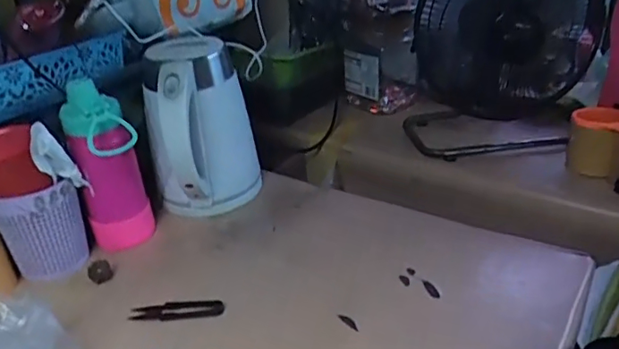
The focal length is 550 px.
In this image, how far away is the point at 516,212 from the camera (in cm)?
80.4

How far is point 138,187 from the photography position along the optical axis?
70.2 centimetres

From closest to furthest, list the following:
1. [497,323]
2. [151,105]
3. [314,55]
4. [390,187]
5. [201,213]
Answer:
[497,323] → [151,105] → [201,213] → [390,187] → [314,55]

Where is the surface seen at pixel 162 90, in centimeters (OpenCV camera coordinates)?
(-17.2, -9.8, 64.2)

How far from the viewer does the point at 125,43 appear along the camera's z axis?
767 millimetres

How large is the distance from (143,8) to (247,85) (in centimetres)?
22.1

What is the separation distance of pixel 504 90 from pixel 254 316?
0.652 metres

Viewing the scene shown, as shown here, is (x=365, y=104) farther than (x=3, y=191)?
Yes

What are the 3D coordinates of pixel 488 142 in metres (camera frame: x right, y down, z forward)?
(0.292, -0.052, 0.897)

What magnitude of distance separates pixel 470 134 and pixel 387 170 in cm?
14.5

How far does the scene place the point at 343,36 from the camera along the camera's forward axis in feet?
3.477

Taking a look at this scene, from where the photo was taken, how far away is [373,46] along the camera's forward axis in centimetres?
106.0

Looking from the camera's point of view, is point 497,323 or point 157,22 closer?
point 497,323

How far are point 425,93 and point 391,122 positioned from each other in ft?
0.389

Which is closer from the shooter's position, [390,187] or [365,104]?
[390,187]

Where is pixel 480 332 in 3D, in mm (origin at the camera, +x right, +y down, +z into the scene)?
(182, 168, 585)

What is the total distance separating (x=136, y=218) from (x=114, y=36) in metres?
0.249

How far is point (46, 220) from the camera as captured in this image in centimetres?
62.5

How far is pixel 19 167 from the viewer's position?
581 mm

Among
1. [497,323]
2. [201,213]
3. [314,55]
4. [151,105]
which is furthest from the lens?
[314,55]

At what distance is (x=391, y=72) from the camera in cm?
109.7

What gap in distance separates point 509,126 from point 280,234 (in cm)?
45.9

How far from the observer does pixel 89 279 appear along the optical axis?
0.656 m
